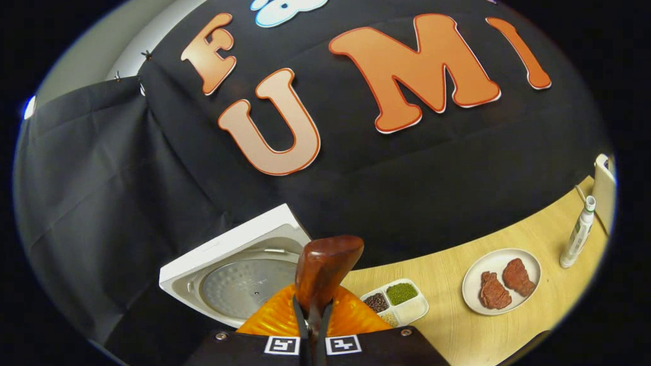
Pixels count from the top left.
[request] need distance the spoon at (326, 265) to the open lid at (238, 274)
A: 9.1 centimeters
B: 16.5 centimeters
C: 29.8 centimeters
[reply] B
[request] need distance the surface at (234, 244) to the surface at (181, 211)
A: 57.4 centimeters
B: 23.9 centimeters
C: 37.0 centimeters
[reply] A
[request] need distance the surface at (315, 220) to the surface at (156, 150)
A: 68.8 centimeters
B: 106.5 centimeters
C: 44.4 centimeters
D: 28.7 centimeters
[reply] A
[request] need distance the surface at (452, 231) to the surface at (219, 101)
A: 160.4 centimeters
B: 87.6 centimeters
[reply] B
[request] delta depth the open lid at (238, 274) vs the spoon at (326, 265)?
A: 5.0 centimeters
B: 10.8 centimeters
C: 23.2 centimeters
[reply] B
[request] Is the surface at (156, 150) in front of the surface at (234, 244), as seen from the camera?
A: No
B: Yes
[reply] A
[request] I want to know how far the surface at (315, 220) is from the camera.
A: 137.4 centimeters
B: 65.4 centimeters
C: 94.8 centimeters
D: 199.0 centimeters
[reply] B
